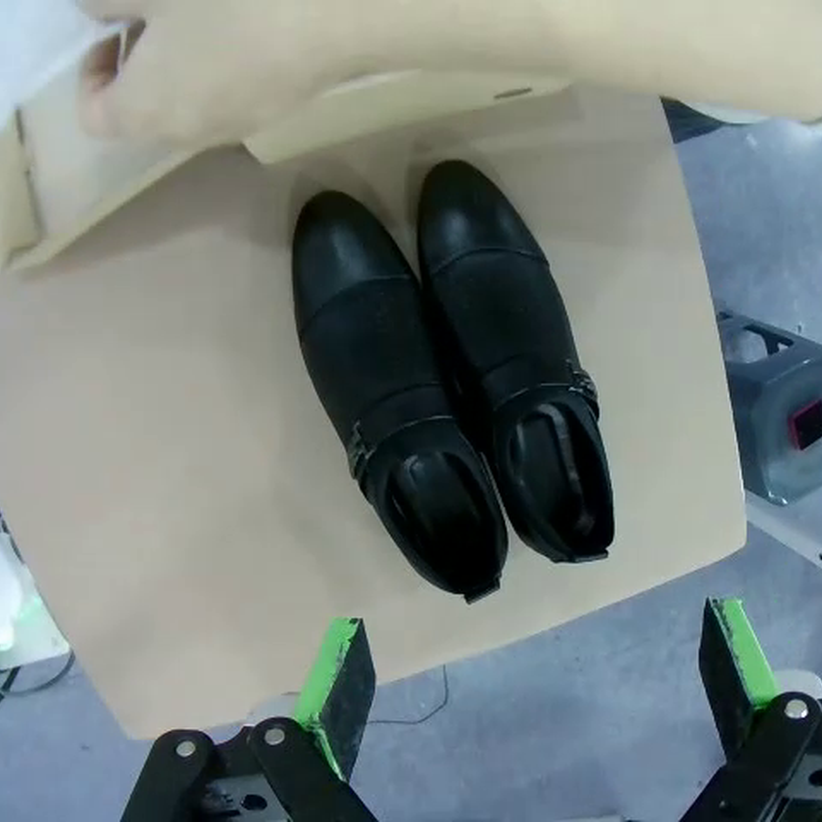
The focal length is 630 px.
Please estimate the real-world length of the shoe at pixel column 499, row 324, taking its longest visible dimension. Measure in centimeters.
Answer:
26.2 cm
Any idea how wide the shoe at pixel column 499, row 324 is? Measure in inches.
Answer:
2.9 in
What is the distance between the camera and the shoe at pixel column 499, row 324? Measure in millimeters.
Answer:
353 mm
